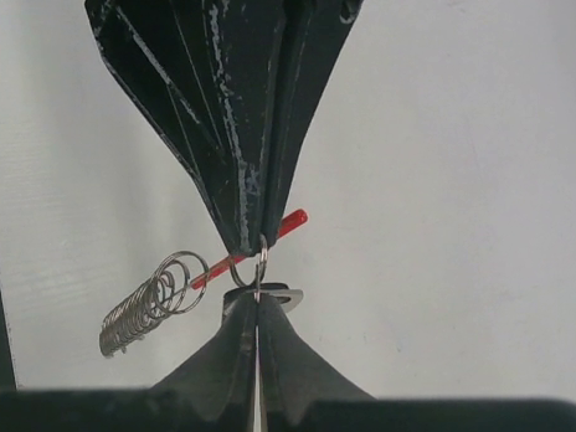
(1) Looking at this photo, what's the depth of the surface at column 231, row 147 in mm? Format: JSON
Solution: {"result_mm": 124}
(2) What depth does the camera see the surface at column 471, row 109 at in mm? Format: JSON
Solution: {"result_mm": 520}
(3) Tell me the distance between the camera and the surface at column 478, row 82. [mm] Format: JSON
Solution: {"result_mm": 532}
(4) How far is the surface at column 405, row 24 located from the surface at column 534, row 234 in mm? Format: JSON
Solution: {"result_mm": 256}
